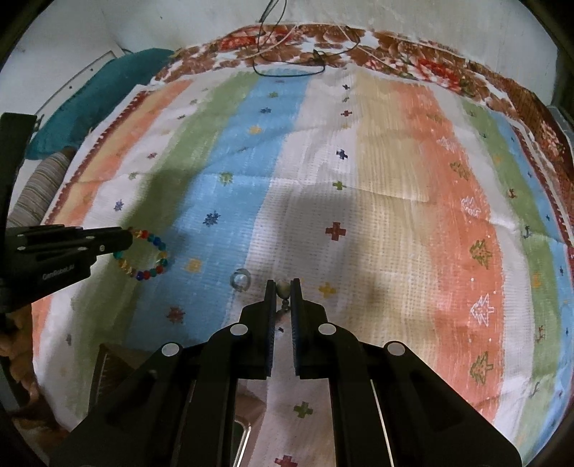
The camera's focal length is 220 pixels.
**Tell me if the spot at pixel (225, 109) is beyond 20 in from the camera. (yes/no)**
No.

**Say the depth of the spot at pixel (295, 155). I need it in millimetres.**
276 mm.

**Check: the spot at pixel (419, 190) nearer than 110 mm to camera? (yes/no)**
No.

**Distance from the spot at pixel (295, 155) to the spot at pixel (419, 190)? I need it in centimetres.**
16.6 cm.

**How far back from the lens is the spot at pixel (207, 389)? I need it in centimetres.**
5.0 cm.

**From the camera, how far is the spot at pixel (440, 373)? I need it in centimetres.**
13.9 cm.

